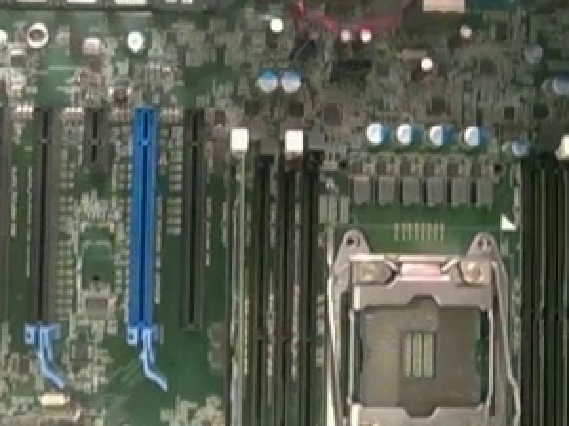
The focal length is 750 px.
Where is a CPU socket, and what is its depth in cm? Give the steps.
Position in the image: (419, 322)
Edge pixels: (330, 354), (509, 354)
Apparent size = 509 - 330 = 179 px
True size ~ 7.6 cm
Depth = focal length * true size / apparent size = 750 * 7.6 / 179 = 31.8 cm
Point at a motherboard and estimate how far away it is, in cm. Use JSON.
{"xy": [198, 255], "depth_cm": 31.3}
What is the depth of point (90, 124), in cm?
30.6
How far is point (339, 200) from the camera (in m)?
0.317
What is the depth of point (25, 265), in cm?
31.2
